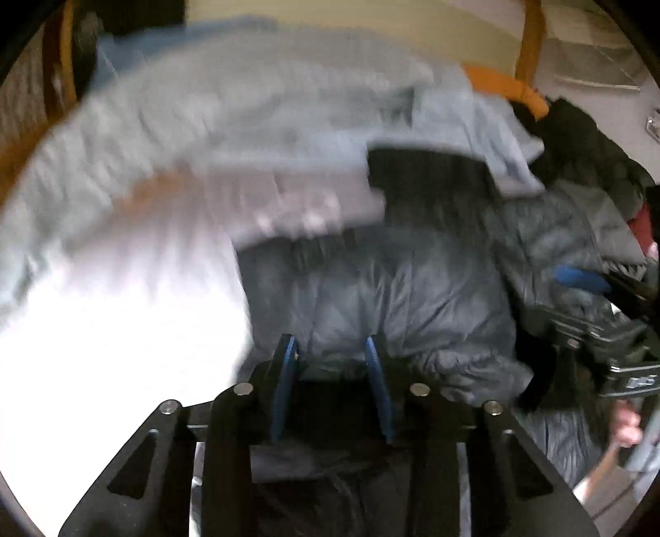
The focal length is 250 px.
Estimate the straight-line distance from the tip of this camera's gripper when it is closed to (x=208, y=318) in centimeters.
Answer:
13.3

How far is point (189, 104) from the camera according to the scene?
338mm

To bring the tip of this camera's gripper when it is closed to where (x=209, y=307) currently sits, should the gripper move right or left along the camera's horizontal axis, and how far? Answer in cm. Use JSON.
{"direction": "left", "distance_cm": 11.0}

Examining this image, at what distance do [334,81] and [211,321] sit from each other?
524mm

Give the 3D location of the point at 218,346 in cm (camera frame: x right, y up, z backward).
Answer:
(-9.2, -5.9, -19.2)

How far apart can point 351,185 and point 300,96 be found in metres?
0.245

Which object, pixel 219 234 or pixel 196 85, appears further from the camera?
pixel 196 85

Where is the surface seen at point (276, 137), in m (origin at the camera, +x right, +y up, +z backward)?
(-0.098, 0.258, -0.419)

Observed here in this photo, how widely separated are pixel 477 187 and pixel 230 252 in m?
0.348

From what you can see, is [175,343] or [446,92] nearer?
[175,343]

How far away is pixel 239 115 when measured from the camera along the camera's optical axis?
39.0 cm

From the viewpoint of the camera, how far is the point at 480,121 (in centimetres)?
45.1

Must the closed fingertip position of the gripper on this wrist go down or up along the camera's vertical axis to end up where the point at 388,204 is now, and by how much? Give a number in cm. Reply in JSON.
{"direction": "up", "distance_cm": 12.4}

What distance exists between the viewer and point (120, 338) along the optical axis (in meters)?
0.176

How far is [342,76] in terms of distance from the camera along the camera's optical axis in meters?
0.432

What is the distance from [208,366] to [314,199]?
25.9cm

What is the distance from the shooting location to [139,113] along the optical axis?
0.307m

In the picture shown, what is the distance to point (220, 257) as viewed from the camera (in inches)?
10.20

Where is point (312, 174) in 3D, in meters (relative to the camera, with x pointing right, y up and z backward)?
(-0.026, 0.166, -0.395)

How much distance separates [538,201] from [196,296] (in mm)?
426

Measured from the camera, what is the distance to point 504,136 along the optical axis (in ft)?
1.423

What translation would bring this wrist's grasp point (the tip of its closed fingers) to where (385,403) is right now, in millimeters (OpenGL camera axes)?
(20, -9, 54)

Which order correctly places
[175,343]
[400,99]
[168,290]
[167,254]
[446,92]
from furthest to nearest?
[400,99]
[446,92]
[167,254]
[168,290]
[175,343]

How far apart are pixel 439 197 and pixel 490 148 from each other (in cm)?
36.3

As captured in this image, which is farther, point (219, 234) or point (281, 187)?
point (281, 187)

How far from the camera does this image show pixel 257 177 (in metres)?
0.379

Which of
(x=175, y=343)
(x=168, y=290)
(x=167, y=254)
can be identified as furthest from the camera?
(x=167, y=254)
